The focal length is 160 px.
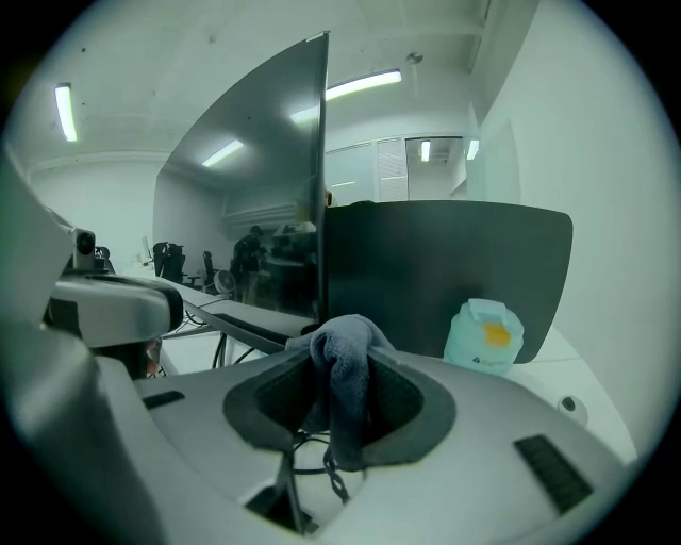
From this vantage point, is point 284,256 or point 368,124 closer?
point 284,256

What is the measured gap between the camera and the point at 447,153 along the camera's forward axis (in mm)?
2083

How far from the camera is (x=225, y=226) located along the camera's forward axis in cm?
14.9

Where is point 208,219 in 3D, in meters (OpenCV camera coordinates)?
(-0.165, -0.062, 0.164)

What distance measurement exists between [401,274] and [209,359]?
394 mm

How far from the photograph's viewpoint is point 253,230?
0.132 metres

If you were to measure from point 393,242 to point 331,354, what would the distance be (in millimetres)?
174

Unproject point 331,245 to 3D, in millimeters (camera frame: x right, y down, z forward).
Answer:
(-13, -38, 257)

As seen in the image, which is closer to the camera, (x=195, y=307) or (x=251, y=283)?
(x=251, y=283)

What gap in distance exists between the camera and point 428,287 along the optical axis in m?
0.204

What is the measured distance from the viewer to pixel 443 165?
2.239 metres

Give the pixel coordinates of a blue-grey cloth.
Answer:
(343, 378)

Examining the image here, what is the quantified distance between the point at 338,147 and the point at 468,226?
3008mm

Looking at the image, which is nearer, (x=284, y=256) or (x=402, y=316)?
(x=284, y=256)

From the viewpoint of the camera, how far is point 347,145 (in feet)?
7.561

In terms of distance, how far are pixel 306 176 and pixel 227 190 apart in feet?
0.353

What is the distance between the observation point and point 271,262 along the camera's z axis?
5.01 inches

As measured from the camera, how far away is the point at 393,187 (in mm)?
2228
